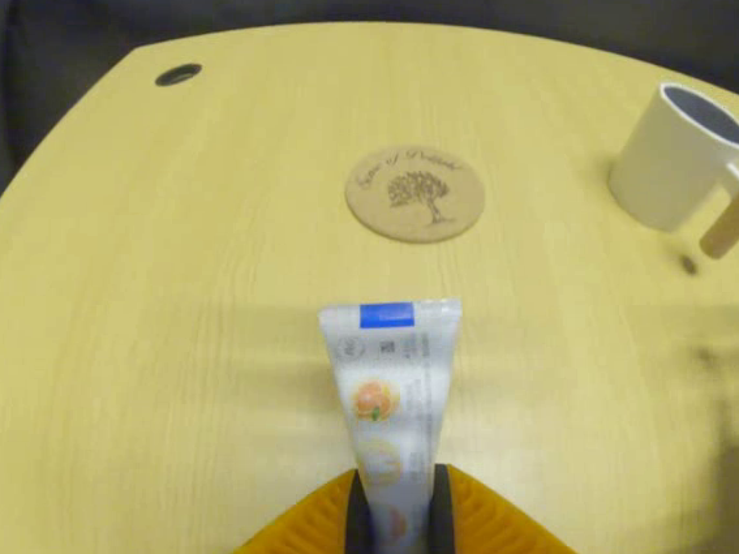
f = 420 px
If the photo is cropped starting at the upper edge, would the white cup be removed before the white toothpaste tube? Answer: yes
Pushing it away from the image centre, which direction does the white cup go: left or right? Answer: right
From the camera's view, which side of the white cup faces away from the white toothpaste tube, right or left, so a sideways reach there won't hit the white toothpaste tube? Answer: right
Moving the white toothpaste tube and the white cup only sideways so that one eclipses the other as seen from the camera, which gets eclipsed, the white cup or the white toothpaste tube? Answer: the white cup
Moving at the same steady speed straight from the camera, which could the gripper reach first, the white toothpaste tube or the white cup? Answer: the white toothpaste tube
